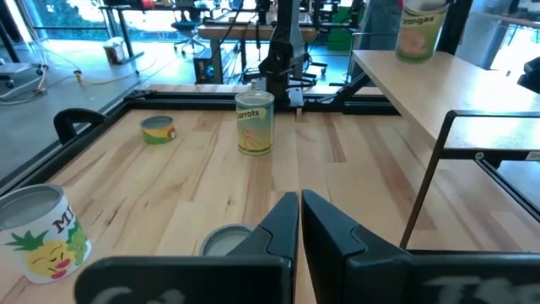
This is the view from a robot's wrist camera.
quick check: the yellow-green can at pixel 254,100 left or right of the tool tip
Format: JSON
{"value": "left"}
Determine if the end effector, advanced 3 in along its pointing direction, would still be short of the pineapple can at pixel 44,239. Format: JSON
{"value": true}
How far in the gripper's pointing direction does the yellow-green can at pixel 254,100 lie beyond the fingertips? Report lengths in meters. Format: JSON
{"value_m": 0.366}
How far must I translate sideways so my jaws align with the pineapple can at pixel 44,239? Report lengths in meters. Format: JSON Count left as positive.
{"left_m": 0.232}
